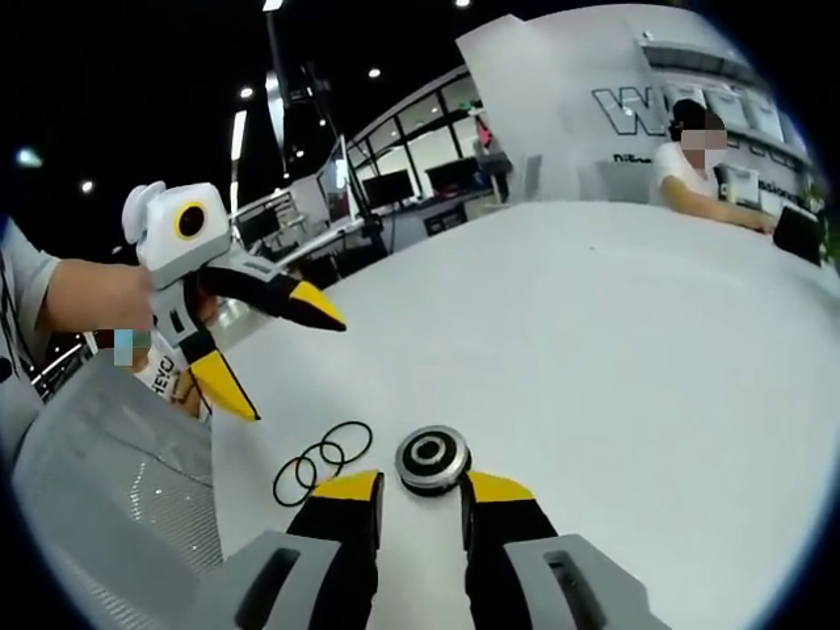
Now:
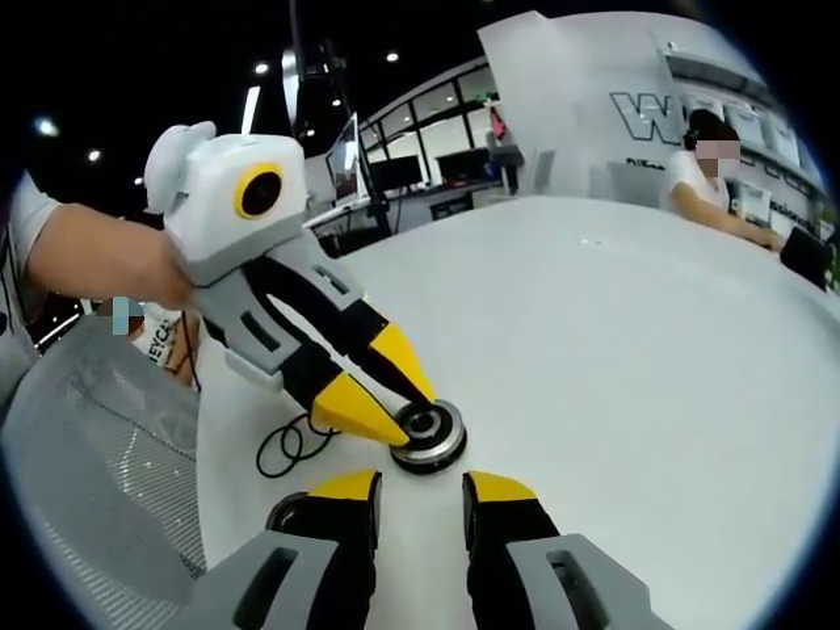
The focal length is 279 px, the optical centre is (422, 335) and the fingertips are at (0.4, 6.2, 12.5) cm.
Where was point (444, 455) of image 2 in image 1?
[449, 479]
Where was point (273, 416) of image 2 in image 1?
[286, 448]
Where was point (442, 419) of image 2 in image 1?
[447, 446]
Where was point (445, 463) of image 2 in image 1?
[450, 486]
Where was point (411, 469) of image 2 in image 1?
[418, 492]
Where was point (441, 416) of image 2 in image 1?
[446, 443]
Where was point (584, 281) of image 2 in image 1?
[579, 290]
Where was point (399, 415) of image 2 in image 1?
[405, 442]
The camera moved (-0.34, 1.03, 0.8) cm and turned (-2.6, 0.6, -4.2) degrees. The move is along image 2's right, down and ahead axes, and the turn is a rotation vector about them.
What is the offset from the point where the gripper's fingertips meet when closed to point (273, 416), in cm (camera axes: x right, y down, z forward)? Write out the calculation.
In image 1: (286, 448)
Lens distortion: too large to triangulate
Depth ≈ 19.7 cm
Right of the camera ≈ -12.1 cm
Down from the camera ≈ 6.6 cm
Offset = (right, down, depth) − fingertips = (-12.1, 6.6, 19.7) − (0.4, 6.2, 12.5) = (-12.5, 0.4, 7.2) cm
Would the fingertips close on that exact spot? no
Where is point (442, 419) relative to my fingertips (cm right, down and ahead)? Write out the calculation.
In image 1: (447, 446)
Lens distortion: too large to triangulate
Depth ≈ 14.1 cm
Right of the camera ≈ 1.1 cm
Down from the camera ≈ 4.4 cm
Offset = (right, down, depth) − fingertips = (1.1, 4.4, 14.1) − (0.4, 6.2, 12.5) = (0.7, -1.8, 1.6) cm
Would the fingertips close on that exact spot? no
